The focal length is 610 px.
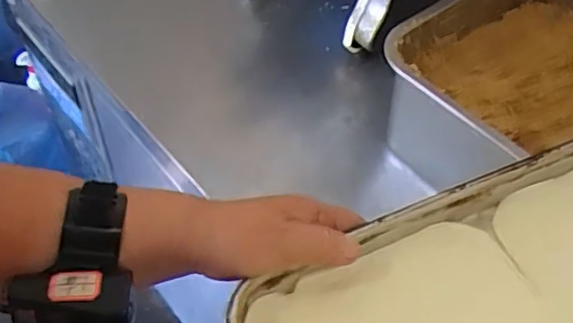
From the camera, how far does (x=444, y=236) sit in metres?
0.43

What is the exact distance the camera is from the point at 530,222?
445 millimetres

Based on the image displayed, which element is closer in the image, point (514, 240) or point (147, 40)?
point (514, 240)

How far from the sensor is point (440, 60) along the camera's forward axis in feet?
2.29

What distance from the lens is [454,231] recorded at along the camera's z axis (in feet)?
1.42

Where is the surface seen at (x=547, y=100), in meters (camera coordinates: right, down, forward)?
(0.308, -0.072, 0.717)

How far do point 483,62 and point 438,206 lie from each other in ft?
1.15

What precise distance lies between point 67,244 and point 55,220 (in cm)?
1.8

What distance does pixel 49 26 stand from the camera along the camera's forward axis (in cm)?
87.8

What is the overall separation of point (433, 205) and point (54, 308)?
0.823ft

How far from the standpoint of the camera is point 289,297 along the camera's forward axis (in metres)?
0.40

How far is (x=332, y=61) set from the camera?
833 mm

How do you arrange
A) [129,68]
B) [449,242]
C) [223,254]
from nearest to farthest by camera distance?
[223,254]
[449,242]
[129,68]

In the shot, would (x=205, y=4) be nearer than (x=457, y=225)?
No

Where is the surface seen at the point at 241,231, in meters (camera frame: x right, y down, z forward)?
(-0.028, 0.043, 0.382)

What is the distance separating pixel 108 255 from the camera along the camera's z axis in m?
0.38

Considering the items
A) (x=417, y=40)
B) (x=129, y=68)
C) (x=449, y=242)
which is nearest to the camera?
(x=449, y=242)

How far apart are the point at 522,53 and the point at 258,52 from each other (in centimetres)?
36.6

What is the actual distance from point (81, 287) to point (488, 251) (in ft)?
0.88

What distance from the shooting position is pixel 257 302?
0.39 meters

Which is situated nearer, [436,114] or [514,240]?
[514,240]

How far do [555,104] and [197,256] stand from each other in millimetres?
520

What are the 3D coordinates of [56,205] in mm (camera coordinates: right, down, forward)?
(-144, 27, 383)
